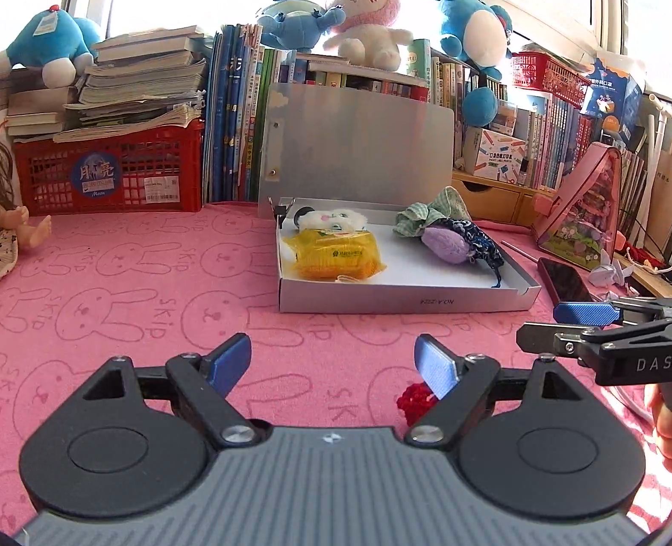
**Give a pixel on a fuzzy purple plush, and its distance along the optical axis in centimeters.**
[445, 246], 38.0 cm

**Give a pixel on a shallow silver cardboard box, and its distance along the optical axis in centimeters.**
[403, 302], 29.6 cm

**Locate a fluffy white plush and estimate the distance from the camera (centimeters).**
[334, 218], 38.6 cm

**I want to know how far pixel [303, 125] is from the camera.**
45.7 cm.

